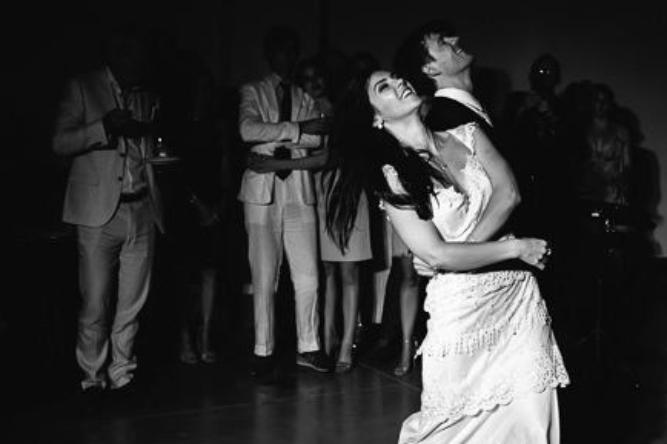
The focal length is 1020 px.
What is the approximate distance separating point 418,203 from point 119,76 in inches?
96.1

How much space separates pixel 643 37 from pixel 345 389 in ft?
17.8

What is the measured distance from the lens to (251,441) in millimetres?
4552

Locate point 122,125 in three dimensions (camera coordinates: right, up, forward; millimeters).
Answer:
(-939, 434, 4628)

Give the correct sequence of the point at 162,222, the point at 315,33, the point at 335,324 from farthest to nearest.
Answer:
the point at 315,33 → the point at 335,324 → the point at 162,222

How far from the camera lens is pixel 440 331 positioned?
3035 millimetres

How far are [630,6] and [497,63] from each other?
1.72 metres

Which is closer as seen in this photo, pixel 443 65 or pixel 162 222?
pixel 443 65

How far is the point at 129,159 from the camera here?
4828 millimetres

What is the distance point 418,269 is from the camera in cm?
303

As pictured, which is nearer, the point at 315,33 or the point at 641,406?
the point at 641,406

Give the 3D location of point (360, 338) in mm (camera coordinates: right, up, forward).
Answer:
(171, -727, 6426)

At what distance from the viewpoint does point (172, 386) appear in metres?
5.42

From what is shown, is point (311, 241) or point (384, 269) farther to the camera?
point (384, 269)

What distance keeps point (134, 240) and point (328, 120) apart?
122 cm

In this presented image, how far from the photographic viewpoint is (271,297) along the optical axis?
5.48 m

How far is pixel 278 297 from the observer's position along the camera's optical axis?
6564 millimetres

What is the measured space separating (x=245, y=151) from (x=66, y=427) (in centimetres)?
219

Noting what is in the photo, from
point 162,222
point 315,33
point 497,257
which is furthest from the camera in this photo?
point 315,33

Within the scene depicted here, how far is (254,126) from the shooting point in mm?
5364

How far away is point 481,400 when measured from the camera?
2986 mm

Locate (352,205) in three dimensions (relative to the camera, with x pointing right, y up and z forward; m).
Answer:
(0.06, 0.05, 3.01)

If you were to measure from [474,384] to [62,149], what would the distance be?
8.25 ft
